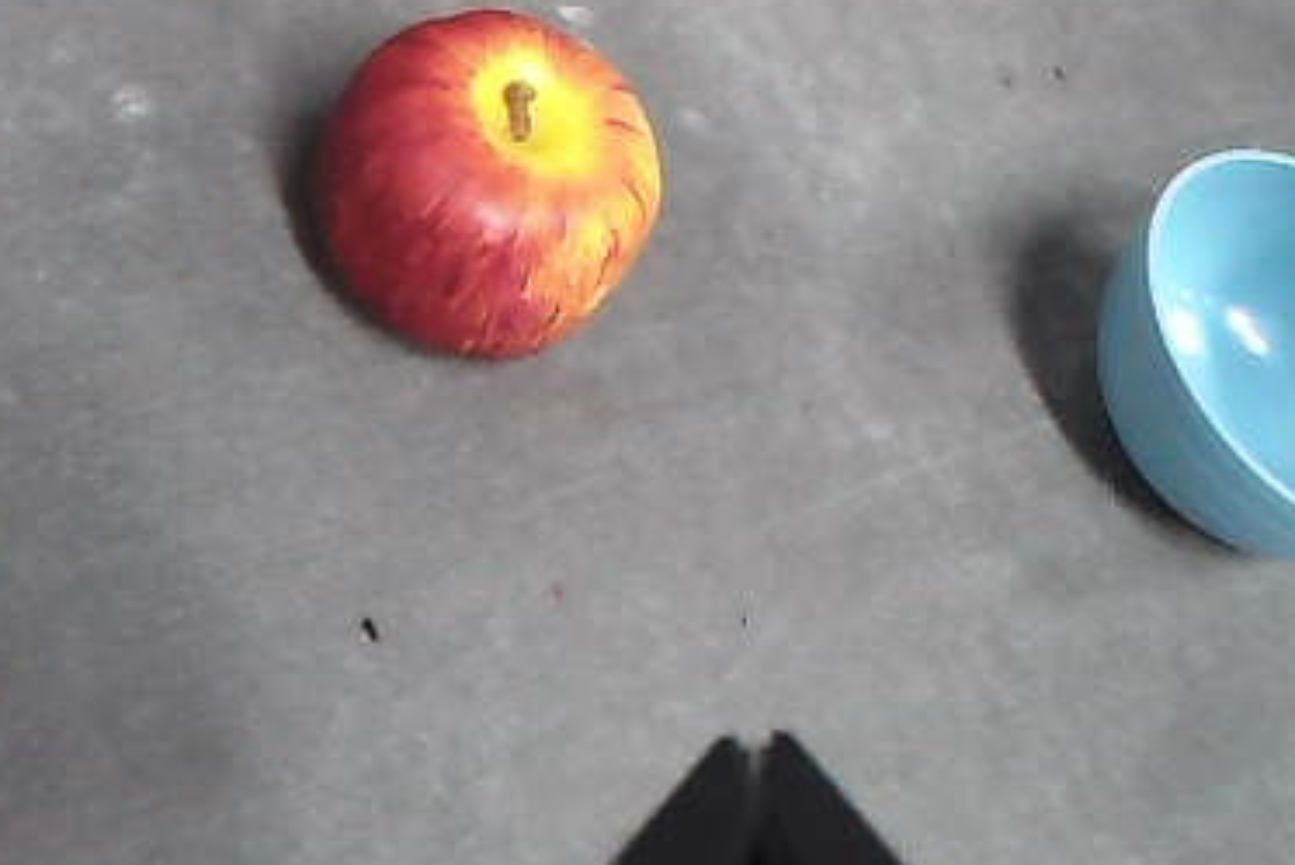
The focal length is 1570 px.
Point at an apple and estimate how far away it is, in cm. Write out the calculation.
Pixel: (480, 171)
Edges: (399, 327), (572, 38)
Apparent size = √((572 - 399)² + (327 - 38)²) = 337 px
Physical size ≈ 7.7 cm
Depth = focal length · physical size / apparent size = 1570 · 7.7 / 337 = 35.9 cm
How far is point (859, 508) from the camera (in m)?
0.408
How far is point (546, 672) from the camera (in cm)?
35.0
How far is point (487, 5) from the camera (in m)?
0.434
